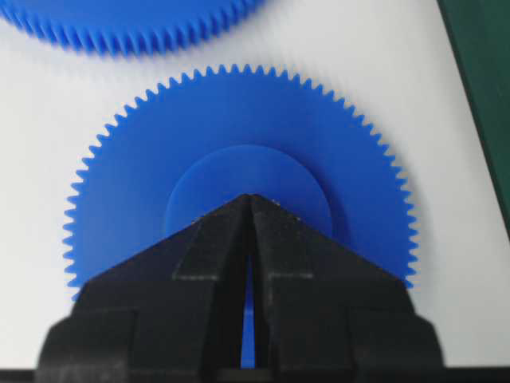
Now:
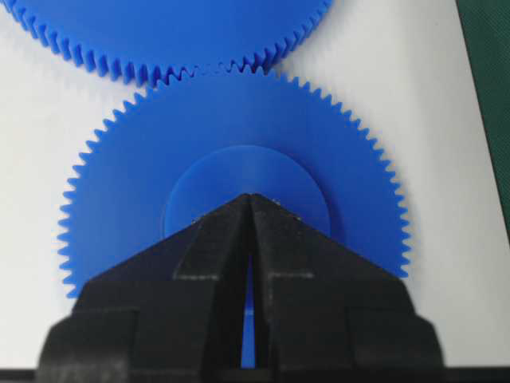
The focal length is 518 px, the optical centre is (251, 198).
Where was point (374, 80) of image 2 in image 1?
out of view
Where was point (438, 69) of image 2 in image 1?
out of view
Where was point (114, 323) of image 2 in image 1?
on the gripper
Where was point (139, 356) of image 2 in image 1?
on the gripper
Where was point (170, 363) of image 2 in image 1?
on the gripper
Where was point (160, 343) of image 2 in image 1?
on the gripper
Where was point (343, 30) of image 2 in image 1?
out of view
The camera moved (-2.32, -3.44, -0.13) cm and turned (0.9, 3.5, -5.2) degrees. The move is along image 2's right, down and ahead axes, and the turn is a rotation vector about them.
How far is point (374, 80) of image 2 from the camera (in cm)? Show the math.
In image 1: out of view, so can't triangulate
Depth by eye ≈ 20.8 cm
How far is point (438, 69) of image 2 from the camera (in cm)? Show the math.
In image 1: out of view, so can't triangulate
Depth by eye ≈ 21.2 cm
